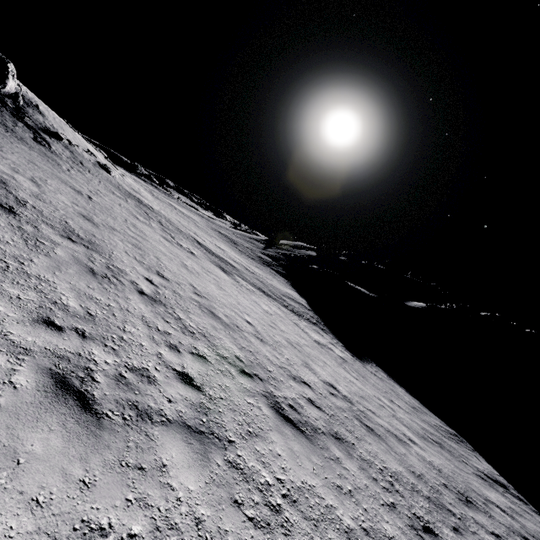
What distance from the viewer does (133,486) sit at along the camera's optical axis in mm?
2785

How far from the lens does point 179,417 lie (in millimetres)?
4027

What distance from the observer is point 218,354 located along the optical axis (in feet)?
21.8

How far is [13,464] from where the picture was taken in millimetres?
2342

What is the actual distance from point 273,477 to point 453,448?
12789 mm

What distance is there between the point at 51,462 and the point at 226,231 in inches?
2050

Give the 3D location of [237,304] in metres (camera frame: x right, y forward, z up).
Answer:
(-1.46, 12.12, -1.53)

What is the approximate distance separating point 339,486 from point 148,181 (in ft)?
256

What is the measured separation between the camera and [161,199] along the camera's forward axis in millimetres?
36375

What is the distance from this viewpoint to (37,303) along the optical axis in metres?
4.30

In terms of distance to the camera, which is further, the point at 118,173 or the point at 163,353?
the point at 118,173

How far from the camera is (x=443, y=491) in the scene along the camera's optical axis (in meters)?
7.63

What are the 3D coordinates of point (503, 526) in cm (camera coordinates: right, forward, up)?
(689, 797, -756)

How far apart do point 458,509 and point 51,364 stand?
10.1 m

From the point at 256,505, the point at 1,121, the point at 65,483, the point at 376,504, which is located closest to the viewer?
the point at 65,483

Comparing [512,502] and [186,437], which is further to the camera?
[512,502]

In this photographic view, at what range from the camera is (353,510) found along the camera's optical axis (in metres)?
4.62

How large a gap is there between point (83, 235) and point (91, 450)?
275 inches

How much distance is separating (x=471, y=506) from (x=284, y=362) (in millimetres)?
6672

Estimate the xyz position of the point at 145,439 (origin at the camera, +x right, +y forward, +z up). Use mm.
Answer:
(-1545, 3352, -2100)

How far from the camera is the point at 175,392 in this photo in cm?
445

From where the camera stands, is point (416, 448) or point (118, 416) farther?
point (416, 448)

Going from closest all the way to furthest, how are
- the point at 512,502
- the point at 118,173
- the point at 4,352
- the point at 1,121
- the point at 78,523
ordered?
the point at 78,523 < the point at 4,352 < the point at 512,502 < the point at 1,121 < the point at 118,173
